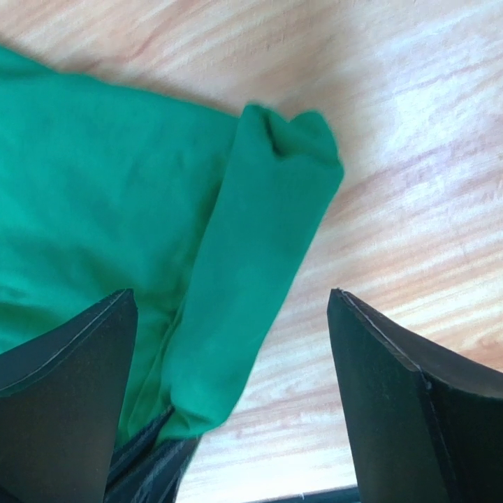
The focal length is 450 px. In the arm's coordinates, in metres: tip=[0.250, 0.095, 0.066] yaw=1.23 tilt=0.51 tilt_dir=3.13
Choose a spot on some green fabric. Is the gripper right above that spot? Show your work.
Green fabric: pixel (12, 187)
Going straight down, the gripper lands at: (246, 261)
Gap right in the image: about -0.109 m
Gap up in the image: about 0.022 m
Image right, in the arm's axes = (cos(yaw), sin(yaw)) = (cos(1.23), sin(1.23)) = (0.334, 0.942)
Image up, in the arm's axes = (-sin(yaw), cos(yaw)) = (-0.942, 0.334)
Move = gap right * image right + gap up * image up = -0.109 * (0.334, 0.942) + 0.022 * (-0.942, 0.334) = (-0.057, -0.095) m
New position = tip + move = (0.250, 0.095) + (-0.057, -0.095) = (0.193, 0.000) m
Distance to move = sqrt((-0.057)^2 + (-0.095)^2) = 0.111 m
Lined up (within 0.02 m)? 0.111 >= 0.02, so no
